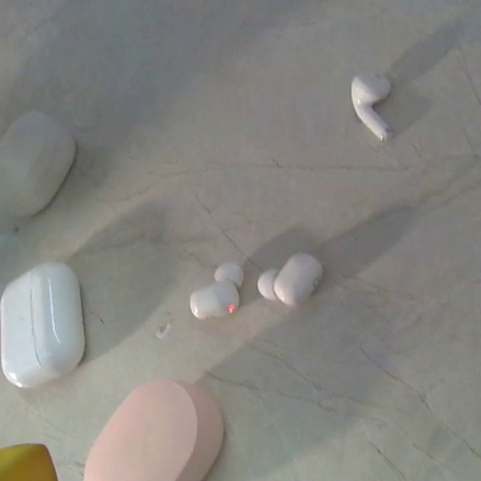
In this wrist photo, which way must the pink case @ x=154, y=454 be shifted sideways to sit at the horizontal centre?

right

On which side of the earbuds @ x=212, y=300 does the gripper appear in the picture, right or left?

right

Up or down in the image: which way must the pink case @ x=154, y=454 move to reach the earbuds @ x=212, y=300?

up

